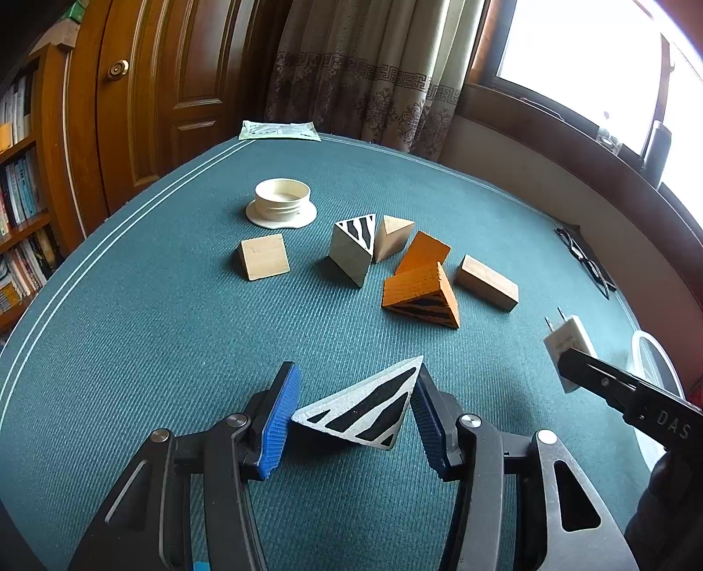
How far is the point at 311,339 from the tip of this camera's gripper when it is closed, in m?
0.03

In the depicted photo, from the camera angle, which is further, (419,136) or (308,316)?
(419,136)

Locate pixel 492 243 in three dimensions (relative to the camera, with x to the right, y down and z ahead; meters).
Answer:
(0.168, -0.065, 0.287)

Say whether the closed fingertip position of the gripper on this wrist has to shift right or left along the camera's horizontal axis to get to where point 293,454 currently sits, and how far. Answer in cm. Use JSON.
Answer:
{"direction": "left", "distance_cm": 2.6}

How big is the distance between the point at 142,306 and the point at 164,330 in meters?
0.03

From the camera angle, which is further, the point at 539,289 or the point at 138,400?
the point at 539,289

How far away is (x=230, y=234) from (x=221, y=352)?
10.9 centimetres

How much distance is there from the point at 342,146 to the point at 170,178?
0.951 ft

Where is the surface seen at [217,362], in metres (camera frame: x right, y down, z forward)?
(-0.071, 0.034, 0.127)

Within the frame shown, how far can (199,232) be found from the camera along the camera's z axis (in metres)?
0.19

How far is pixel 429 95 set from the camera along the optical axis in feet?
1.79

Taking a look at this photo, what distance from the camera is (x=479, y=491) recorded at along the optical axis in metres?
0.05

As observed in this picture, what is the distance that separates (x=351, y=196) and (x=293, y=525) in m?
0.29

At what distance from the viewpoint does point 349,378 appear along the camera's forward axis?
13.9 centimetres

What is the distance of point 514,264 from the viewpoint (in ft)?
0.88

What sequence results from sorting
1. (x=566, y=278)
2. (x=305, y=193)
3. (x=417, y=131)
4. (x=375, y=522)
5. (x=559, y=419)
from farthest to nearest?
(x=417, y=131), (x=566, y=278), (x=305, y=193), (x=559, y=419), (x=375, y=522)

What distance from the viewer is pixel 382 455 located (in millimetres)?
112

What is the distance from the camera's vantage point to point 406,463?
111mm

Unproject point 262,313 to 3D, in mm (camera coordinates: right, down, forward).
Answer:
(-53, 9, 155)

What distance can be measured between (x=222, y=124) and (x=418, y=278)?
0.98 metres

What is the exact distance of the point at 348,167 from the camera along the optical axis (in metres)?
0.35

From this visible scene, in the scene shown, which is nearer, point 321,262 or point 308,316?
point 308,316

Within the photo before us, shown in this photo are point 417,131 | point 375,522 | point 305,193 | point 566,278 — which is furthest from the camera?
point 417,131

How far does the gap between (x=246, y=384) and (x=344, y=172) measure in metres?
0.30

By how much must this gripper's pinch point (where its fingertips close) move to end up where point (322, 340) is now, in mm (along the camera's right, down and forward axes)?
(-17, -10, 21)

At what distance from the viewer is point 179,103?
0.59m

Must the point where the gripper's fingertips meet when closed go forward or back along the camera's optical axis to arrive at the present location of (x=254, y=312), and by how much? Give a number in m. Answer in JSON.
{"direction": "forward", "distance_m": 0.024}
